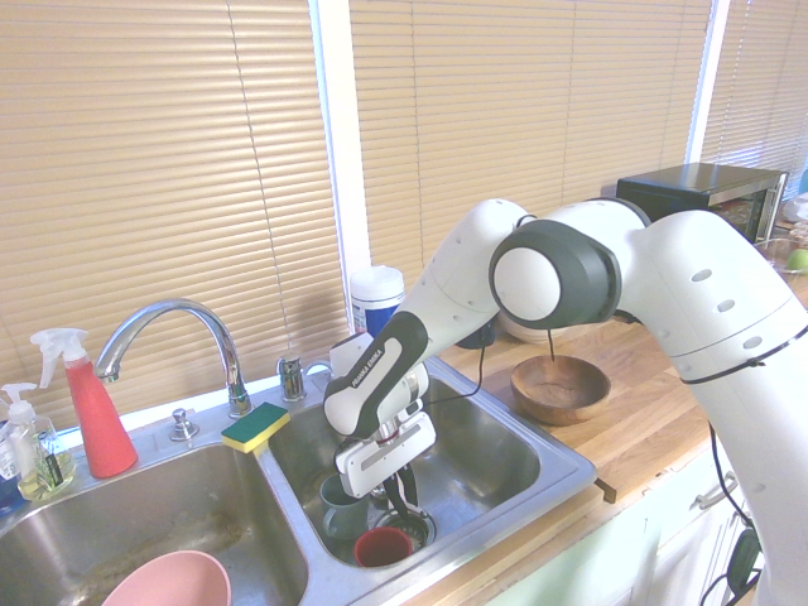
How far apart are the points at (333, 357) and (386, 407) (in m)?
0.158
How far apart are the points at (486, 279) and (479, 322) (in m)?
0.076
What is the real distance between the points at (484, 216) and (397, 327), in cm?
17.8
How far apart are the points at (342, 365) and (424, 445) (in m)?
0.235
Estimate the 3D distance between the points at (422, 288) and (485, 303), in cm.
8.4
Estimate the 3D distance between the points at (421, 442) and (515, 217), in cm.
52.3
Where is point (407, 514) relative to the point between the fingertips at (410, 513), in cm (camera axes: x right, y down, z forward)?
-0.7, -0.3, -1.4
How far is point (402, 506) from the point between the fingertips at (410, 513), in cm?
3.0
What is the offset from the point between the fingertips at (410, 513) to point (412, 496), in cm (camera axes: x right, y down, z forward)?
0.2, -3.4, -0.9
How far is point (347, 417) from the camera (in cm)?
70.8
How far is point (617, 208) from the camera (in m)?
0.496
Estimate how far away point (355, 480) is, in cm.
82.9
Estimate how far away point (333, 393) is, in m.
0.721
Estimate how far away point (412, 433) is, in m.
0.911
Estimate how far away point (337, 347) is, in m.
0.830
